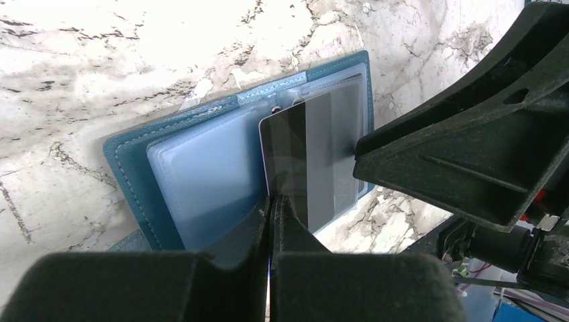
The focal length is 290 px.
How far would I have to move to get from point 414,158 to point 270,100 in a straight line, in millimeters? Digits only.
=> 80
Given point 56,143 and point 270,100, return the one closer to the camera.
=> point 56,143
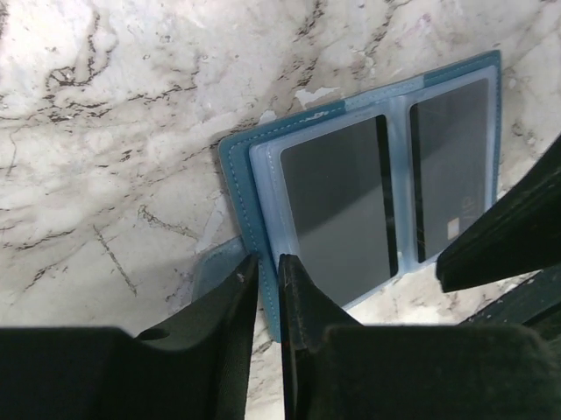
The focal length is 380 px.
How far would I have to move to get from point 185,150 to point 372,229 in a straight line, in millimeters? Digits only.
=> 94
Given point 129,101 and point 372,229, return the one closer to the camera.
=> point 129,101
